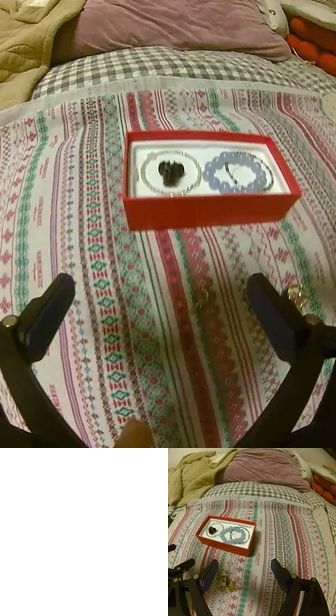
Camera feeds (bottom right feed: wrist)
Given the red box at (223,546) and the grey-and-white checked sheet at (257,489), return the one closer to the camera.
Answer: Checking the red box at (223,546) against the grey-and-white checked sheet at (257,489), the one with less depth is the red box.
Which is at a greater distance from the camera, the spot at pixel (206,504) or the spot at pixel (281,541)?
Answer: Comparing the spot at pixel (206,504) with the spot at pixel (281,541), the object at greater depth is the spot at pixel (206,504).
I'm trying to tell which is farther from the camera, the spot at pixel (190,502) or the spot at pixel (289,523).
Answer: Looking at the spot at pixel (190,502) and the spot at pixel (289,523), the one further back is the spot at pixel (190,502).
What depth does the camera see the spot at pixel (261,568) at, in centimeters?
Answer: Seen from the camera, the spot at pixel (261,568) lies at a depth of 20.5 cm.
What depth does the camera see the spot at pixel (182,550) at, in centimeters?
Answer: The distance from the camera to the spot at pixel (182,550) is 22.6 cm.
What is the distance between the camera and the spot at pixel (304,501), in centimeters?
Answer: From the lens, the spot at pixel (304,501) is about 39.7 cm away.
